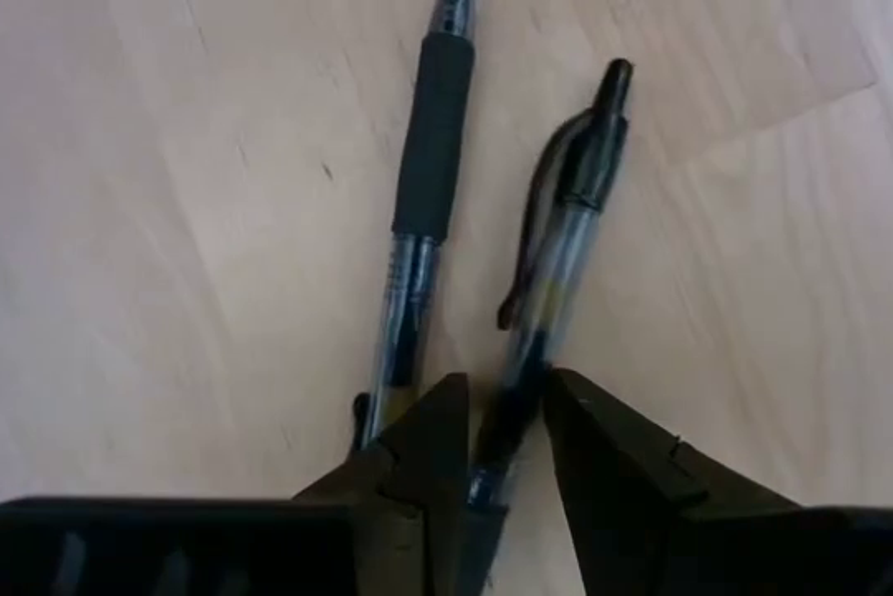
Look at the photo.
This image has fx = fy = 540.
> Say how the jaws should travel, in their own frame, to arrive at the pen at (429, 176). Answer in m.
left: 0.017, up: 0.044 and forward: 0.003
